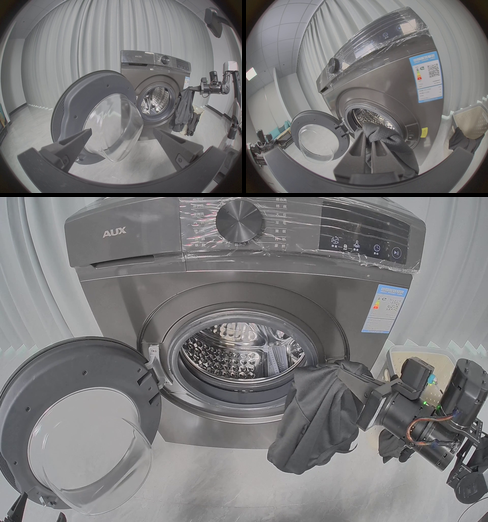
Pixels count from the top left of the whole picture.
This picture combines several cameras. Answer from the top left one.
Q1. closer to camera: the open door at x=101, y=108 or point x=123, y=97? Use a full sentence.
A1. When the open door at x=101, y=108 and point x=123, y=97 are compared by distance to the camera, the closer is the open door at x=101, y=108.

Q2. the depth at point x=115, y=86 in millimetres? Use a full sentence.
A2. The distance between the lens and point x=115, y=86 is 238 millimeters.

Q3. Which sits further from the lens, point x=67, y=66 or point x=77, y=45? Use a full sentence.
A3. In terms of distance to the camera, between point x=77, y=45 and point x=67, y=66 the larger belongs to point x=67, y=66.

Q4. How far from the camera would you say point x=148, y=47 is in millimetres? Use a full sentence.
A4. The camera is separated from point x=148, y=47 by 772 millimeters.

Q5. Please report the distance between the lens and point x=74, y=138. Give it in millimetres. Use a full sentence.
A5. Along the camera's viewing axis, point x=74, y=138 is 59 millimeters out.

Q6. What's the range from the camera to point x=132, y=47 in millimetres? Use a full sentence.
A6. The camera depth at point x=132, y=47 is 771 millimeters.

